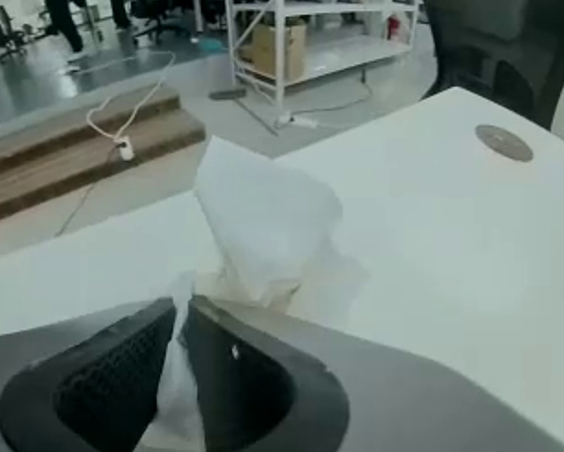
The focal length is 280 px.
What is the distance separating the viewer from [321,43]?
250.6 cm

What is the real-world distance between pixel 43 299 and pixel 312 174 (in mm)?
178

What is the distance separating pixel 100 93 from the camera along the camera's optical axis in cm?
159.3

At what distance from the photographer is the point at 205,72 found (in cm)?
202.5

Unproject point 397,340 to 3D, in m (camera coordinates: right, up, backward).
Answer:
(0.050, -0.049, -0.123)

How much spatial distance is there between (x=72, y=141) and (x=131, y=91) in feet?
2.067

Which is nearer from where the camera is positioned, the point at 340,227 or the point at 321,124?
the point at 340,227

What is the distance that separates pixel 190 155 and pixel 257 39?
103.9 centimetres

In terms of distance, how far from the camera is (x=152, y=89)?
5.677 feet

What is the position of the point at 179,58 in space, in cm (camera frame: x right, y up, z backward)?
(-79.6, 142.2, -198.2)

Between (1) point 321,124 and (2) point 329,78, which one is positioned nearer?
(1) point 321,124

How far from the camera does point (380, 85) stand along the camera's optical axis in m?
2.286

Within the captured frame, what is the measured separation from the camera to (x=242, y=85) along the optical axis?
7.118 feet

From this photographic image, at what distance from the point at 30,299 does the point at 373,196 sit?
0.671 ft

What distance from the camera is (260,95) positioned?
205.2 centimetres

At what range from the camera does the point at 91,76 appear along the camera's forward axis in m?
1.756

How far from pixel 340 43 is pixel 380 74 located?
0.541m

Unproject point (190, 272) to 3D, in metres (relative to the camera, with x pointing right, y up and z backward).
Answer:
(-0.043, -0.024, -0.134)

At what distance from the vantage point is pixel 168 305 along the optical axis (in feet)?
0.338

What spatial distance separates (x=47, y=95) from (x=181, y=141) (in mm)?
1351

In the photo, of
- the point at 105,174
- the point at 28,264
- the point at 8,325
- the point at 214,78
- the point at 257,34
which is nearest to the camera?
the point at 8,325

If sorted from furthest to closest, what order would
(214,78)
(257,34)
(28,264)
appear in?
(214,78) > (257,34) > (28,264)

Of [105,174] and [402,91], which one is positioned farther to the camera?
[402,91]
